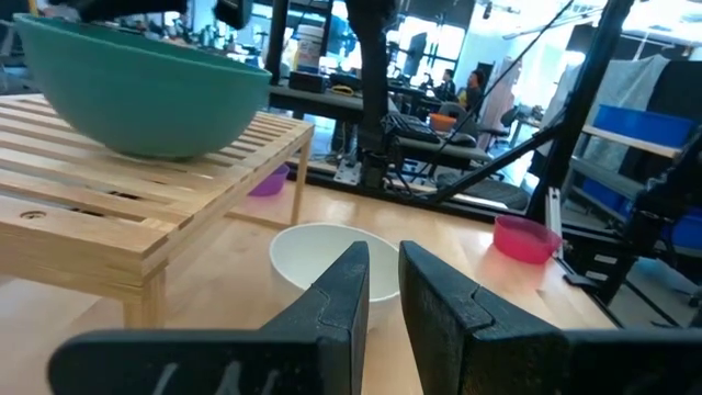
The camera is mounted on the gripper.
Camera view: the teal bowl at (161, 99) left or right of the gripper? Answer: Left.
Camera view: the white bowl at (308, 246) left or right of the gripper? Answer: Left.
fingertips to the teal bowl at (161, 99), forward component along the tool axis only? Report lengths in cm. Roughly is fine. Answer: ~12 cm.
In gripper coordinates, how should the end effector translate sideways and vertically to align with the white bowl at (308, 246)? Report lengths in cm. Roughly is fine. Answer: 6 cm left / 14 cm down.
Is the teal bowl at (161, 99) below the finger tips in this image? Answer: No.
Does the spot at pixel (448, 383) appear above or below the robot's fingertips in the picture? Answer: Below.
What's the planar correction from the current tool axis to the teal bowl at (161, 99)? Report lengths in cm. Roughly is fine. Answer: 12 cm left / 4 cm up.
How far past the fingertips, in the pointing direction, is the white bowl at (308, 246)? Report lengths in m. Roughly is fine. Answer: ~0.27 m.
